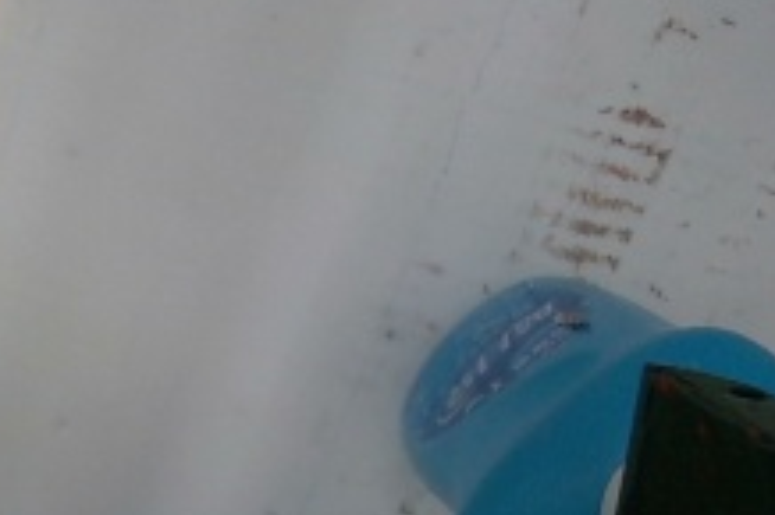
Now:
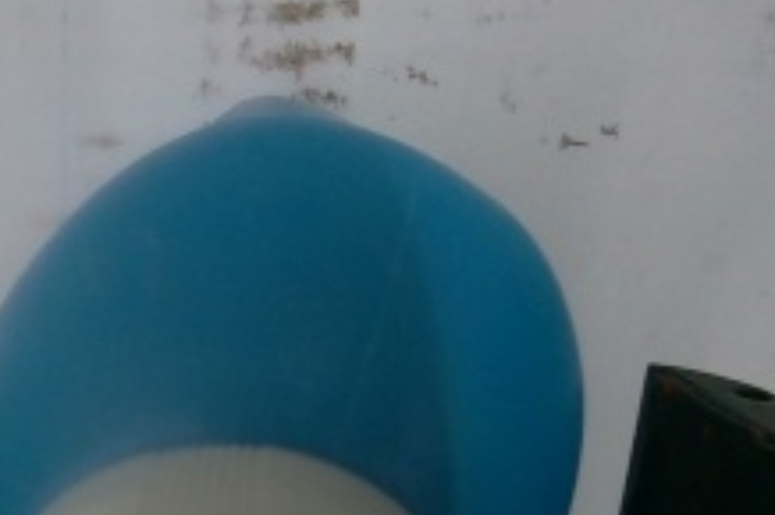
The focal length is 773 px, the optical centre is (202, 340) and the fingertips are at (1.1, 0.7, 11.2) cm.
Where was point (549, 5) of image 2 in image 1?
[757, 274]
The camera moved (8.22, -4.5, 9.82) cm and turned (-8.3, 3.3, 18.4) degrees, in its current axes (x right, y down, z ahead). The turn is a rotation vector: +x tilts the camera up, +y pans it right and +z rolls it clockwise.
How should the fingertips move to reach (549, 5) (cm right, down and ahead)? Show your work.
Match in image 1: (757, 274)
Lens distortion: small
Without the rotation = (757, 274) rotated by (8.3, -3.3, -18.4) degrees = (646, -2)
Shift in x = 646 - 549 = 97 px
Pixels from centre = 646 - 202 = 444 px
Depth = (focal length * move right - pixels from centre * move ahead) / shift = (773 * 8.22 - 444 * 9.82) / 97 = (6354.06 - 4360.08) / 97 = 1993.98 / 97 = 20.6 cm
Right of the camera: about 9.3 cm
Down from the camera: about -9.0 cm
From the fingertips = (right, down, depth) - fingertips = (9.3, -9.0, 20.6) - (1.1, 0.7, 11.2) = (8.2, -9.7, 9.4) cm
Between the fingers? no
